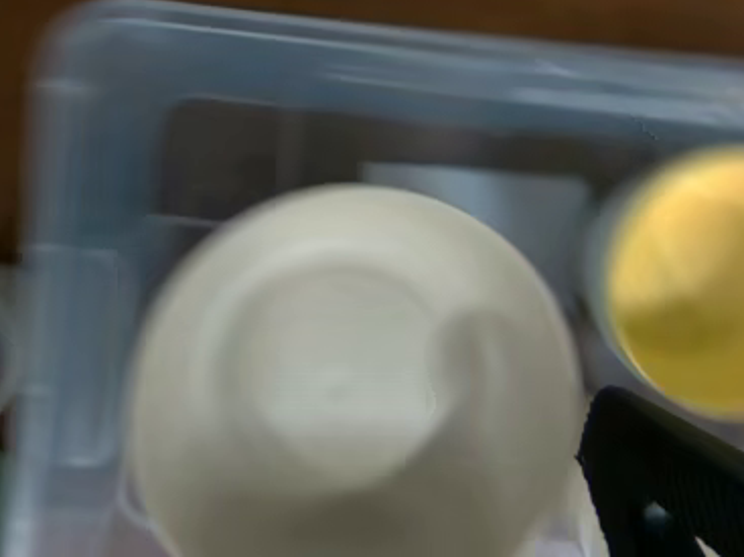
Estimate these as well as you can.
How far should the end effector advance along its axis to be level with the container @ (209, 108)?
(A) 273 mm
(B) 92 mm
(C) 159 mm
A
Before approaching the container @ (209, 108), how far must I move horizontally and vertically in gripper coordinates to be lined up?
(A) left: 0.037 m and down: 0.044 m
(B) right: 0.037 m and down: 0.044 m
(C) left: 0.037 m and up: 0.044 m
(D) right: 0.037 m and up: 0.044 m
A
